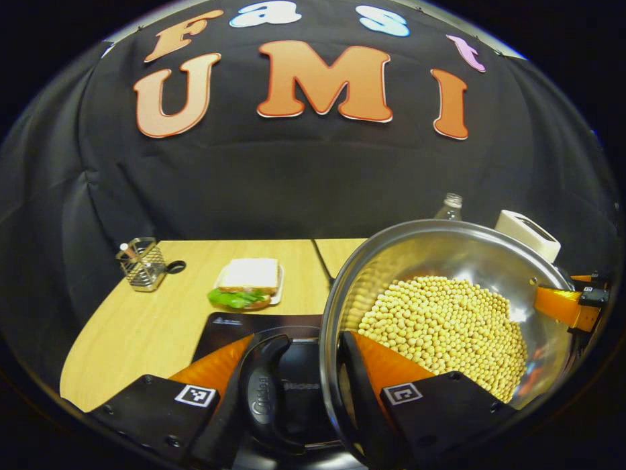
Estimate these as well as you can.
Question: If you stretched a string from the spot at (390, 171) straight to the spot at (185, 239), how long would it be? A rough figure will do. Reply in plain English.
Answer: Somewhere around 69 centimetres.

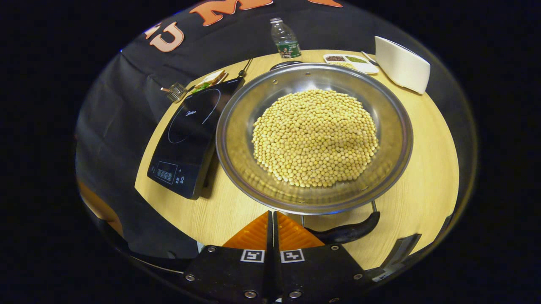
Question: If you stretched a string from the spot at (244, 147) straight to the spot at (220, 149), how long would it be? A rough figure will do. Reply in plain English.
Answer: Somewhere around 4 centimetres.

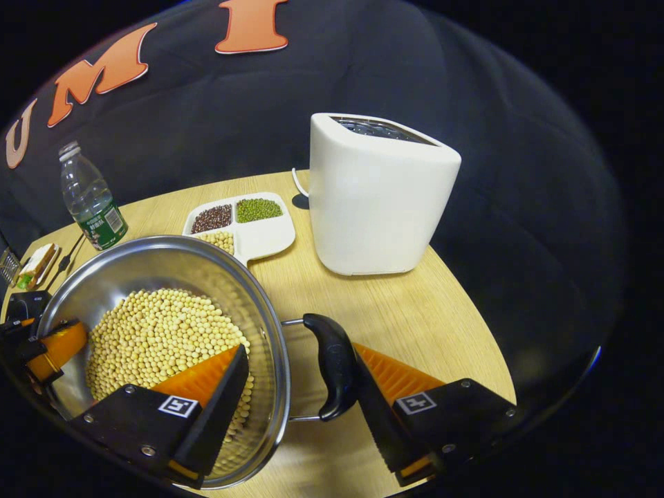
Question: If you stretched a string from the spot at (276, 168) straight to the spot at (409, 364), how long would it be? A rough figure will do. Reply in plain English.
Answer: Somewhere around 50 centimetres.

